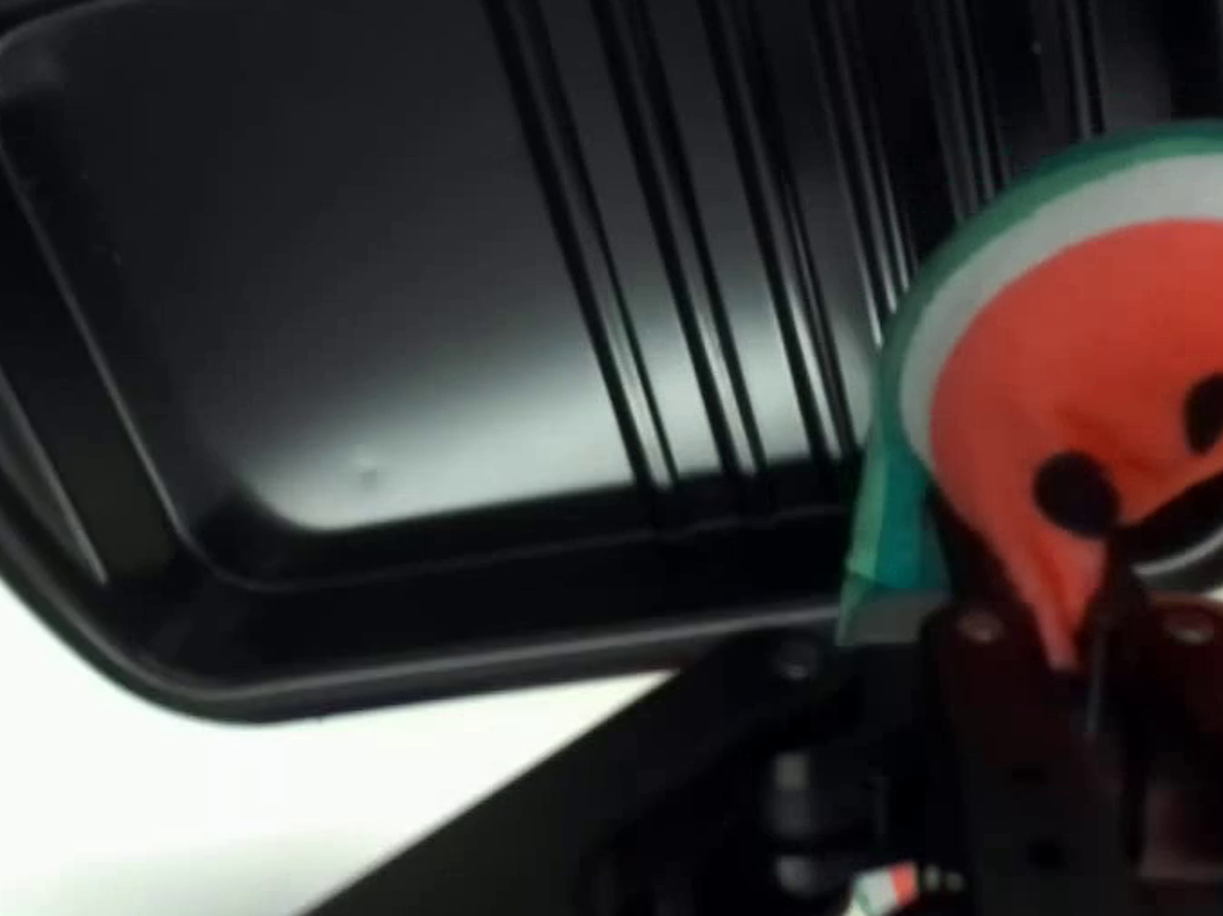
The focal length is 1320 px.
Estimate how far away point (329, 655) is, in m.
0.261
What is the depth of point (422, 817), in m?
0.308
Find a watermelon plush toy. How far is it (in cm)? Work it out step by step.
Location: (1167, 312)
Edges: (956, 236), (1200, 482)
Apparent span = √((1200 - 956)² + (482 - 236)²) = 346 px
Physical span ≈ 3.8 cm
Depth = focal length × physical span / apparent span = 1320 × 3.8 / 346 = 14.5 cm
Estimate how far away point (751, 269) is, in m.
0.236
